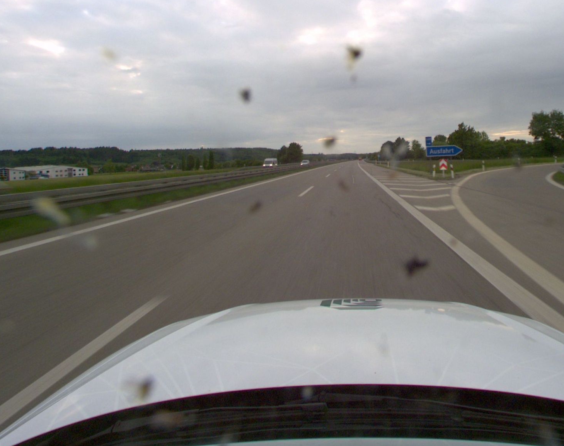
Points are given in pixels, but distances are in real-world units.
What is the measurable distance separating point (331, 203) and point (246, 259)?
725cm

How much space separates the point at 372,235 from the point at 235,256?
2.63m

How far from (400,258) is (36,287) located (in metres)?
4.76

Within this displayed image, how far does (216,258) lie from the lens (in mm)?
6282

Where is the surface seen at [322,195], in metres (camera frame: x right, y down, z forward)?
(1.81, -1.18, 15.99)

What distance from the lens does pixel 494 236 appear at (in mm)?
6609

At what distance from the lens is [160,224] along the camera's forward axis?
10077 millimetres

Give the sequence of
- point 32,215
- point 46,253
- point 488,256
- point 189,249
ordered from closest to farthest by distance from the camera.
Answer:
point 488,256 → point 189,249 → point 46,253 → point 32,215

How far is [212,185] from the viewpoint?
21512 mm

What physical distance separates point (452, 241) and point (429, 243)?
441mm

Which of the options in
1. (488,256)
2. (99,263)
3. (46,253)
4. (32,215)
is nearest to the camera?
(488,256)

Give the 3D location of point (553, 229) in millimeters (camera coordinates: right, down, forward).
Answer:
(5485, 180, 6904)

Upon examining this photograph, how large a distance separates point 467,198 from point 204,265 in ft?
34.2

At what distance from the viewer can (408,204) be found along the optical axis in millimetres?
11748

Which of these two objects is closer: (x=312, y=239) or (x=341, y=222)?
(x=312, y=239)

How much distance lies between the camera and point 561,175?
22.4 metres

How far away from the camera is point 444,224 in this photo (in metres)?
8.14

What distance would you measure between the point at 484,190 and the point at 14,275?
1593 cm

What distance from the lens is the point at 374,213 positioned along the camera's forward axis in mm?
10154

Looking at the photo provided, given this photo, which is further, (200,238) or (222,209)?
(222,209)

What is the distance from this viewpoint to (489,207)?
10299 mm

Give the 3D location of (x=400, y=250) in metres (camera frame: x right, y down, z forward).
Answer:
(1.95, 0.45, 6.05)

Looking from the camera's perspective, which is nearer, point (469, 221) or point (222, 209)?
point (469, 221)
